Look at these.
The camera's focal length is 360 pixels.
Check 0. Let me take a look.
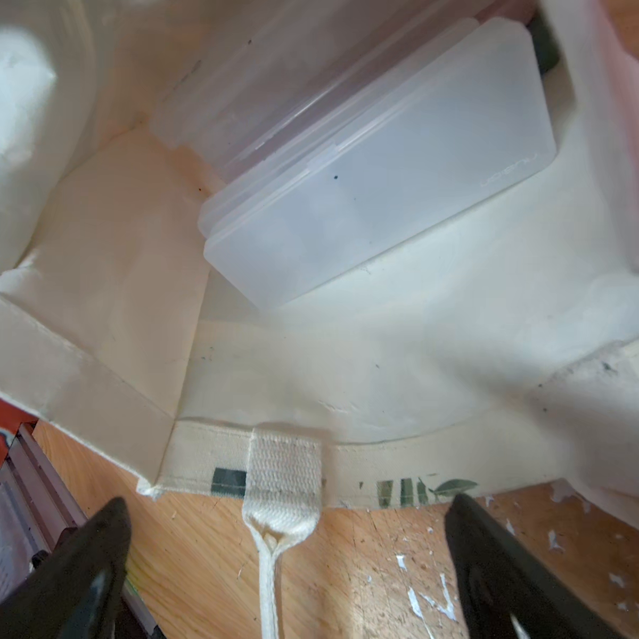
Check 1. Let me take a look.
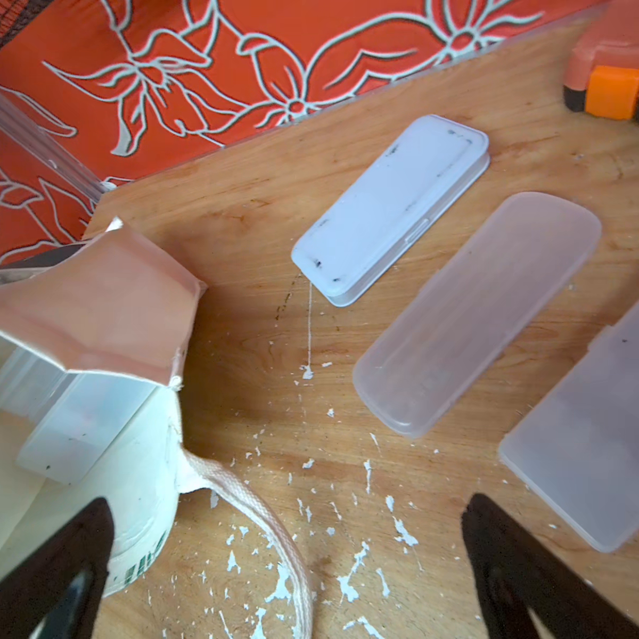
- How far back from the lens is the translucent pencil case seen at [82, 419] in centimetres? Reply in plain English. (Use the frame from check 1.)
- I'd estimate 38.2 cm.
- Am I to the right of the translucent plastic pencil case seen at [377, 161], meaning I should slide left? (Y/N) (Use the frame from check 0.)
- N
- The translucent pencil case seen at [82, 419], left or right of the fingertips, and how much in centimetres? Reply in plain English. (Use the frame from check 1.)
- I'd say 22.4 cm left.
